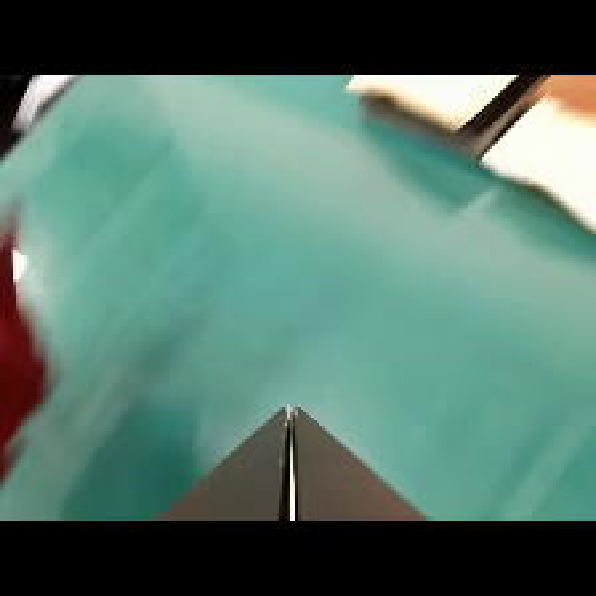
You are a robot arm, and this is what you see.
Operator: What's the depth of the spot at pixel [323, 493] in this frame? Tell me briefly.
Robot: Roughly 11.5 centimeters.
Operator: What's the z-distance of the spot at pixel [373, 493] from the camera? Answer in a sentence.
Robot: It's 11.4 centimeters away.
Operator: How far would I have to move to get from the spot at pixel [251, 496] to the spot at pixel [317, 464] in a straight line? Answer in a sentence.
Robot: I get 2.1 centimeters.
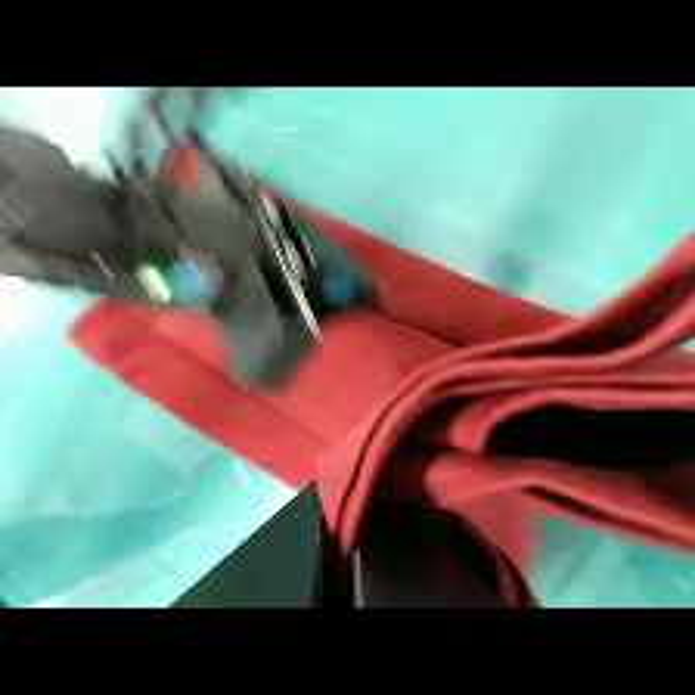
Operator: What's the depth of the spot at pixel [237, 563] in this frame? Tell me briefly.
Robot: Roughly 11.9 centimeters.
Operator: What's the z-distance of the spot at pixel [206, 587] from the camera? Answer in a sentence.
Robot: It's 11.2 centimeters away.
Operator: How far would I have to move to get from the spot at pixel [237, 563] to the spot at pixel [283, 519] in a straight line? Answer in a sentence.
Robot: I get 2.2 centimeters.
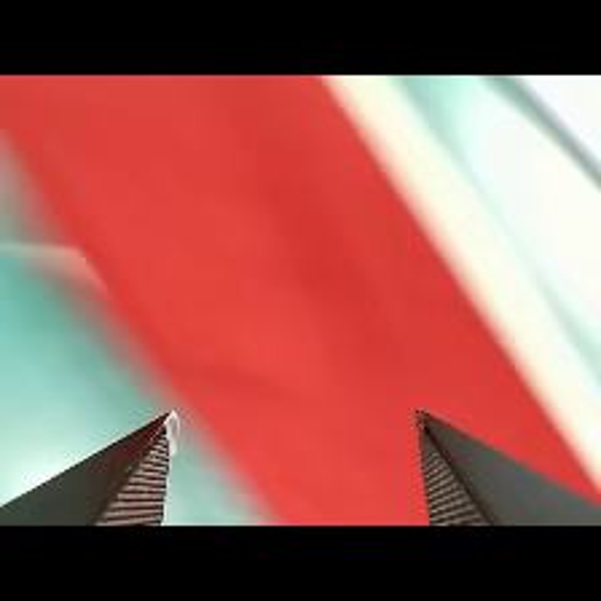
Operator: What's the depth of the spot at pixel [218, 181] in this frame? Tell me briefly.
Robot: Roughly 38.5 centimeters.
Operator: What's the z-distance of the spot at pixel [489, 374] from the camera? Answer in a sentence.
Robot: It's 41.7 centimeters away.
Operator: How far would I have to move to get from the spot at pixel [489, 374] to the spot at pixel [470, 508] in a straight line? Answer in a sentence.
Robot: I get 30.7 centimeters.
